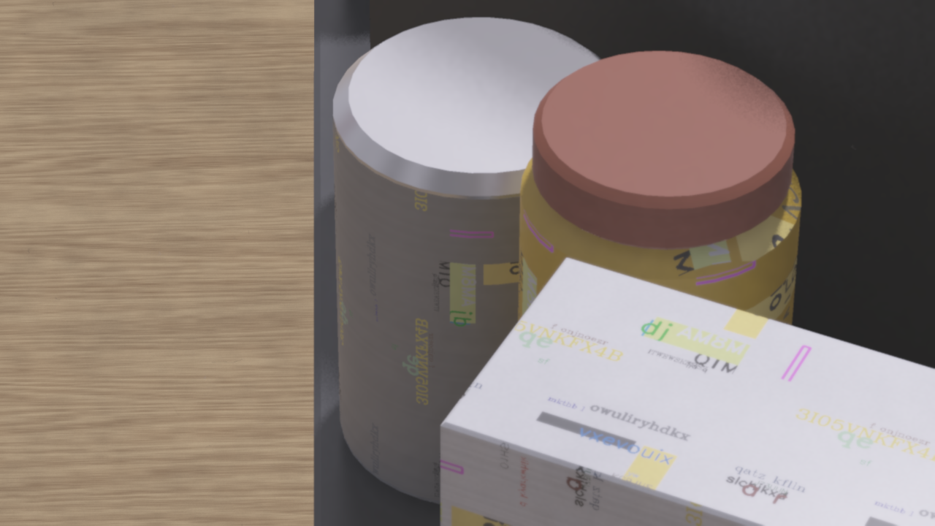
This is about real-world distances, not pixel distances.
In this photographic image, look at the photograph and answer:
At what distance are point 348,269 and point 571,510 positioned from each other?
20.1 centimetres

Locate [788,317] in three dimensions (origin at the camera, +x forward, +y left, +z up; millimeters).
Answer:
(844, -75, -13)

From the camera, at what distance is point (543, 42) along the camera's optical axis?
0.92 m

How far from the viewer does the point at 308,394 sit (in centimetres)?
224.9

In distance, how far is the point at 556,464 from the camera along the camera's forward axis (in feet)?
2.37

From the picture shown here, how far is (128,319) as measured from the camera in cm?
230.5

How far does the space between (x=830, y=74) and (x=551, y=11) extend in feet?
0.32

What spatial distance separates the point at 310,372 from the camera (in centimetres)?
226.5

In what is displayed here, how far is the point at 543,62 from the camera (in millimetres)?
913

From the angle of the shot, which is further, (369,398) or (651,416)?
(369,398)

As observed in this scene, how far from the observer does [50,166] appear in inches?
95.70

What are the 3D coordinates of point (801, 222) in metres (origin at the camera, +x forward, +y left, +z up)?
(0.933, -0.086, 0.010)

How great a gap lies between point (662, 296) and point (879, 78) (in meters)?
0.15

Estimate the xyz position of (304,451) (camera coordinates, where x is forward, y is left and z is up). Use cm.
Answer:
(220.7, 9.9, -11.5)

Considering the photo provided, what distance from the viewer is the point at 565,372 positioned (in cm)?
74.4

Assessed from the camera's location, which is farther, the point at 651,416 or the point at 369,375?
the point at 369,375

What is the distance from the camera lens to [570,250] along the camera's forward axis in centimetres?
81.7

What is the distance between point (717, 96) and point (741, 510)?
0.15 m

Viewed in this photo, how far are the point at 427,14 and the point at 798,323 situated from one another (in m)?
0.14

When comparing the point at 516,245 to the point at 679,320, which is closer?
the point at 679,320
